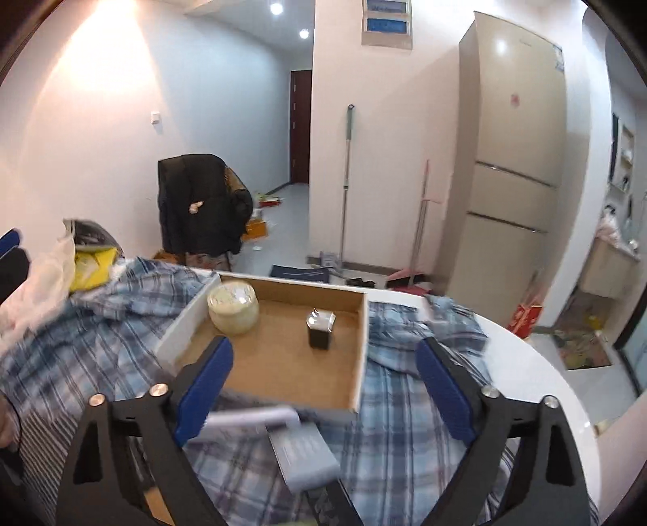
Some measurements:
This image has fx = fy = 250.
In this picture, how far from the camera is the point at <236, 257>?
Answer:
~202.3 cm
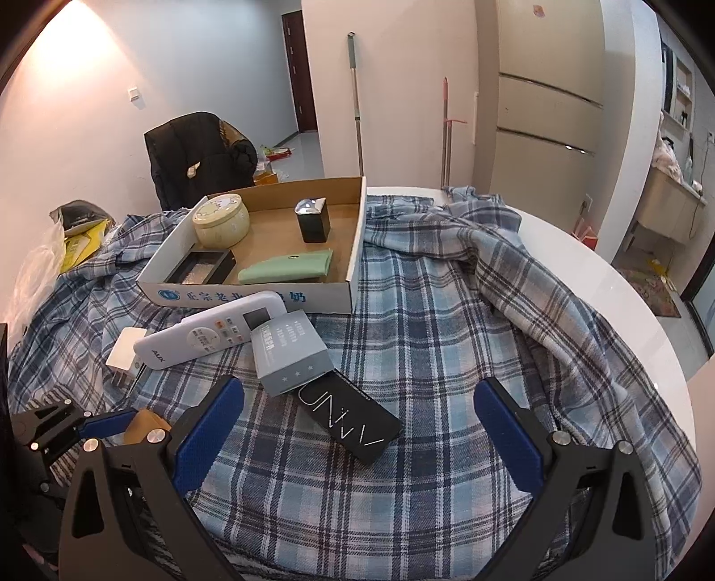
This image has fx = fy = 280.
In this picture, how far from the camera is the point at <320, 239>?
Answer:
~29.8 cm
